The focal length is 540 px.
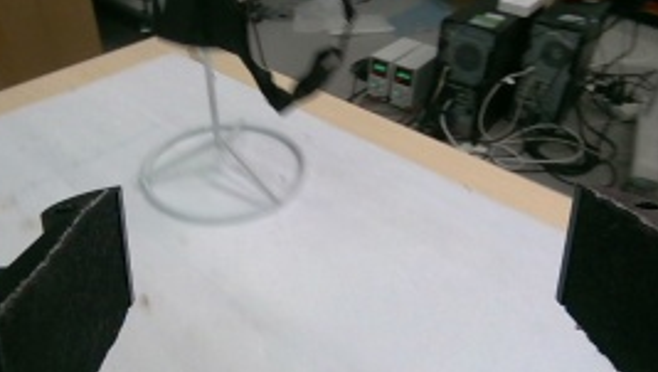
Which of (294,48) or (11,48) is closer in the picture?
(11,48)

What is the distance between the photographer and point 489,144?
5.528 feet

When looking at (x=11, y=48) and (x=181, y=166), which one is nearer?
(x=181, y=166)

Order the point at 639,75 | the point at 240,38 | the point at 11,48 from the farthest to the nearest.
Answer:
the point at 639,75 > the point at 11,48 > the point at 240,38

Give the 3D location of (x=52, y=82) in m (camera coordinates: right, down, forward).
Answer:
(-0.320, -0.120, 0.598)

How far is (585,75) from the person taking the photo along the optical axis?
1.792 metres

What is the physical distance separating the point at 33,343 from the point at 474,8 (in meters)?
1.715

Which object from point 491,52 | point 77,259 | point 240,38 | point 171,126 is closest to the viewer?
point 77,259

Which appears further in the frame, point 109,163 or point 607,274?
point 109,163

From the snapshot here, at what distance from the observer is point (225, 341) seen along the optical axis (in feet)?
1.026

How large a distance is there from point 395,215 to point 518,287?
0.329 feet

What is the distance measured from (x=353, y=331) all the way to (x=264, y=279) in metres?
0.070

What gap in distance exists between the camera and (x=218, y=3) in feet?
0.911

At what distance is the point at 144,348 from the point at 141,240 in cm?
9.6

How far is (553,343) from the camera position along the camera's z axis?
32.3 cm

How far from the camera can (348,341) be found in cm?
31.8

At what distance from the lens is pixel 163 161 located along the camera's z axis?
457 millimetres

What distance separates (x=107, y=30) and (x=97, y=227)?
255.4 cm

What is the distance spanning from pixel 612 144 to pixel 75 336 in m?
1.893

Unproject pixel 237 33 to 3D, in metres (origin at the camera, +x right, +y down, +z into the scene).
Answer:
(-0.049, -0.082, 0.284)

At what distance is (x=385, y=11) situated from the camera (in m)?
2.696

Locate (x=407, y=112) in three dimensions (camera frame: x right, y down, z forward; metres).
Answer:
(0.256, -0.244, 1.799)

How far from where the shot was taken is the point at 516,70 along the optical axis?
1709 mm
